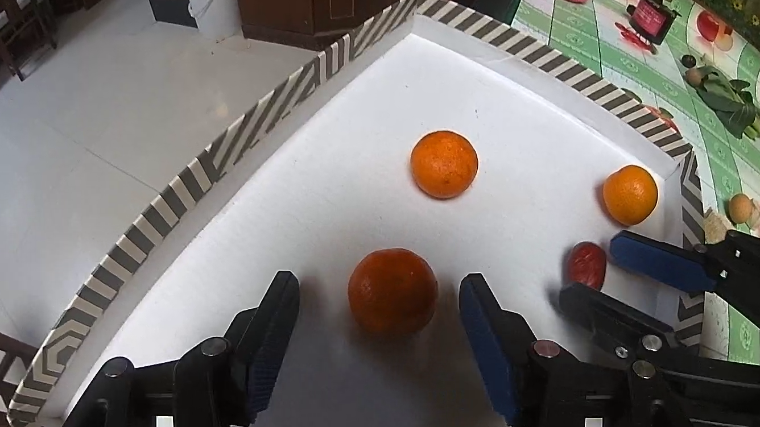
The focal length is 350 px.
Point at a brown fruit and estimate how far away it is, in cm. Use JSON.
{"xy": [393, 289], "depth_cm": 11.4}
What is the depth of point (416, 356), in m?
0.126
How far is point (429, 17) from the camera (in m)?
0.219
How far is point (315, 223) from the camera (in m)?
0.151
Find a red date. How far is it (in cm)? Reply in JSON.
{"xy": [586, 266], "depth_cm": 13.5}
